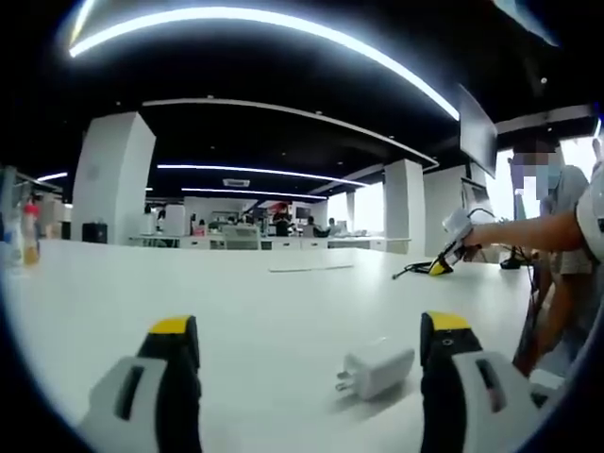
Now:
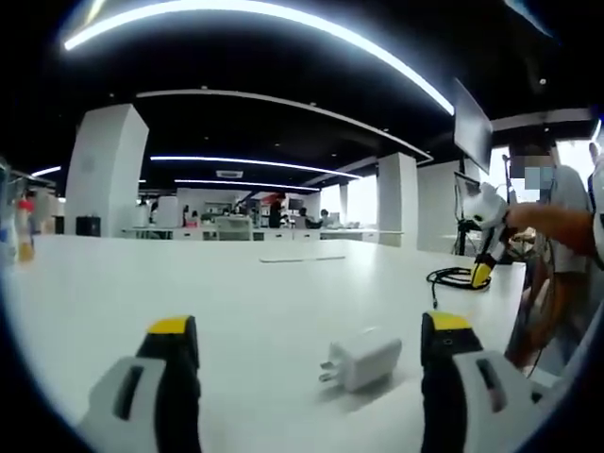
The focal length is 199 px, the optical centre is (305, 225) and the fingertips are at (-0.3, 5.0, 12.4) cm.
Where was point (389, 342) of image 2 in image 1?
[402, 352]
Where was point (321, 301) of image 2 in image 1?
[331, 311]
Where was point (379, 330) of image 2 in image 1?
[391, 340]
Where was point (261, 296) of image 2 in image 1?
[271, 306]
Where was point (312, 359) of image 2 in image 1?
[325, 368]
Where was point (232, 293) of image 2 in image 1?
[241, 302]
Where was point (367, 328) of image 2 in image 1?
[380, 338]
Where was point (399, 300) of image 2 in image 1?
[409, 309]
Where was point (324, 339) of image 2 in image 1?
[335, 349]
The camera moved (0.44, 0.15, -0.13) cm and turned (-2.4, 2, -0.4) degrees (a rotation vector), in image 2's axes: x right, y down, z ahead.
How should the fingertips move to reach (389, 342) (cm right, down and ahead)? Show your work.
In image 1: (402, 352)
Lens distortion: too large to triangulate
Depth ≈ 11.3 cm
Right of the camera ≈ 5.9 cm
Down from the camera ≈ 8.2 cm
From the fingertips = (right, down, depth) − fingertips = (5.9, 8.2, 11.3) − (-0.3, 5.0, 12.4) = (6.2, 3.2, -1.1) cm
Would the fingertips close on that exact spot? no
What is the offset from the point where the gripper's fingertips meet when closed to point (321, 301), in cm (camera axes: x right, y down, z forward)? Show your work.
In image 1: (331, 311)
Lens distortion: small
Corrected for the turn = (331, 311) rotated by (2.4, -2, 0.4) degrees = (323, 301)
Shift in x = 323 − 321 = 2 px, too small to triangulate
Depth ≈ 29.4 cm
Right of the camera ≈ 2.5 cm
Down from the camera ≈ 11.9 cm
From the fingertips = (right, down, depth) − fingertips = (2.5, 11.9, 29.4) − (-0.3, 5.0, 12.4) = (2.8, 6.9, 17.0) cm
Would the fingertips close on that exact spot? no
